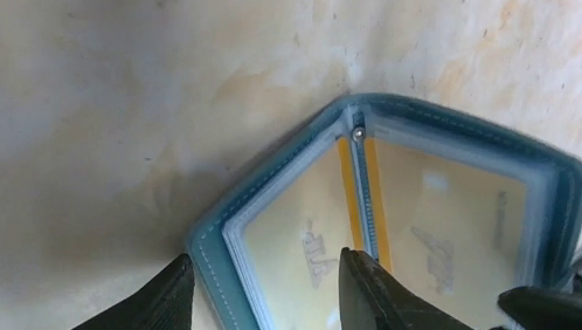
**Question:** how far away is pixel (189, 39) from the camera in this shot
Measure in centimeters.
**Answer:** 13.1 cm

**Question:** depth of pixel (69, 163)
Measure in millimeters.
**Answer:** 119 mm

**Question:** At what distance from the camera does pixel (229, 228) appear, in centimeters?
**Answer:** 15.6 cm

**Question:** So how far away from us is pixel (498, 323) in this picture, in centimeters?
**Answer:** 16.6 cm

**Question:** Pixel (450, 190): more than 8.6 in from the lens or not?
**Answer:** No

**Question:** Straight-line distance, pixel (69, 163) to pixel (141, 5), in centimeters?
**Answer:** 4.1 cm

